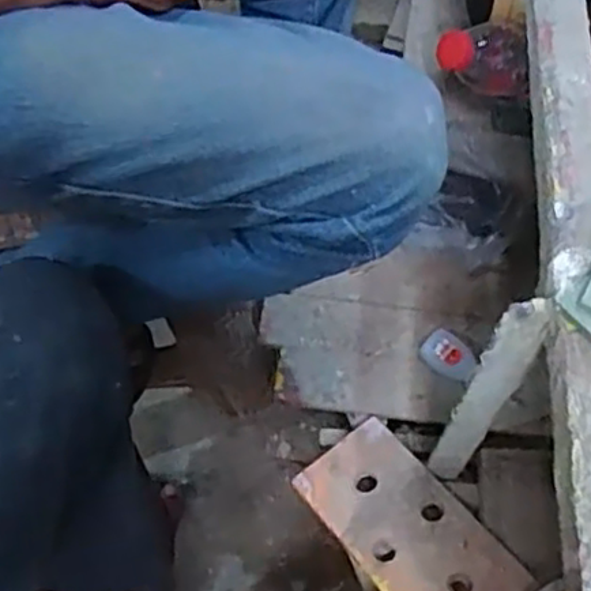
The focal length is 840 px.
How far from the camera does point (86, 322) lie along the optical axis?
1.664ft

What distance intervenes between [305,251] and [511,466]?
296mm

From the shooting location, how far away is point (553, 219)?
44.4 centimetres

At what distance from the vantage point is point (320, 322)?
765 millimetres

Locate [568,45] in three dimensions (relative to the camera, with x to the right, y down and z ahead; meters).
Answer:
(0.165, -0.151, 0.500)

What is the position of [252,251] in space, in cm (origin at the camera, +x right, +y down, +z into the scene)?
(-2.6, -2.7, 50.7)

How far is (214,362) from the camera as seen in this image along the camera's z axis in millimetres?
861

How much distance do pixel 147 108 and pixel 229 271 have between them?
0.117 m

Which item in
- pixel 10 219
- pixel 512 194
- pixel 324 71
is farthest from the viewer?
pixel 512 194

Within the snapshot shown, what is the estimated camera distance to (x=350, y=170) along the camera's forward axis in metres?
0.462

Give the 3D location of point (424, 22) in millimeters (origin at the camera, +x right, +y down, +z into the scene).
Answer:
(142, -301, 910)

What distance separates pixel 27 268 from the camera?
0.530 meters

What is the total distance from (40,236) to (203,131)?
0.793 ft

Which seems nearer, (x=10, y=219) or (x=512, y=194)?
(x=10, y=219)

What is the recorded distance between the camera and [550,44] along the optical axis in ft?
1.661

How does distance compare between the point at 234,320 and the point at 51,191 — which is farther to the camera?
the point at 234,320

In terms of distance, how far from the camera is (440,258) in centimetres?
77.2

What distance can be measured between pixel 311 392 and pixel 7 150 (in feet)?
1.167

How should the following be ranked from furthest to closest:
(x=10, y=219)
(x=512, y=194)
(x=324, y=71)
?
(x=512, y=194)
(x=10, y=219)
(x=324, y=71)

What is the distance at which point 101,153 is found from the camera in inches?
18.35

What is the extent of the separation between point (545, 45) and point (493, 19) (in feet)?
0.787

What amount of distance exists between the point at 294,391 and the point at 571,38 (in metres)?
0.377

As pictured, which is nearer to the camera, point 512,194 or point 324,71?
point 324,71
